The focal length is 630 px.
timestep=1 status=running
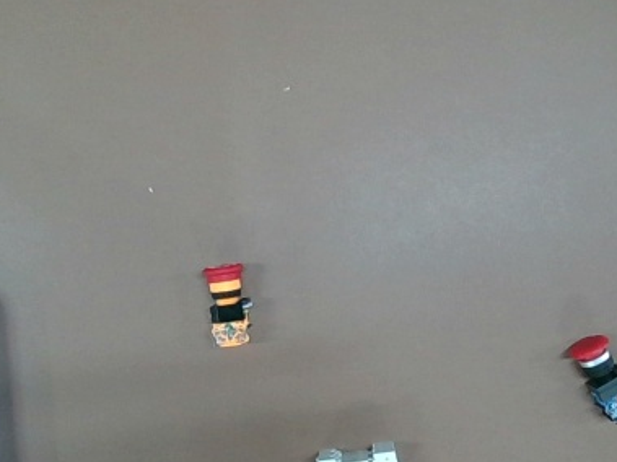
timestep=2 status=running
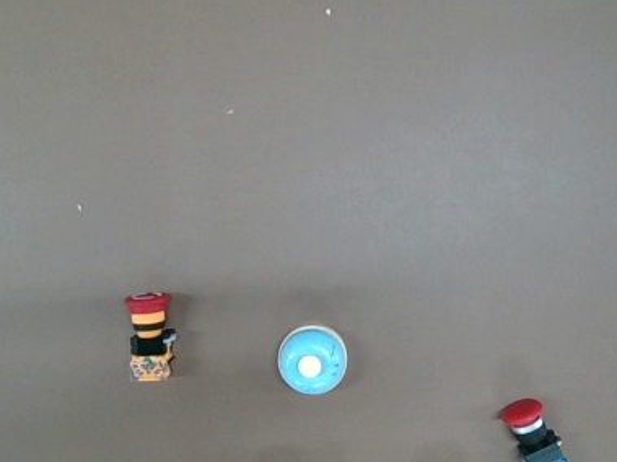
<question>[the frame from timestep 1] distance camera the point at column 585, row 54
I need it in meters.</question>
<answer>0.608 m</answer>
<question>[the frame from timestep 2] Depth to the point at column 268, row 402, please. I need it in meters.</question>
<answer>0.590 m</answer>
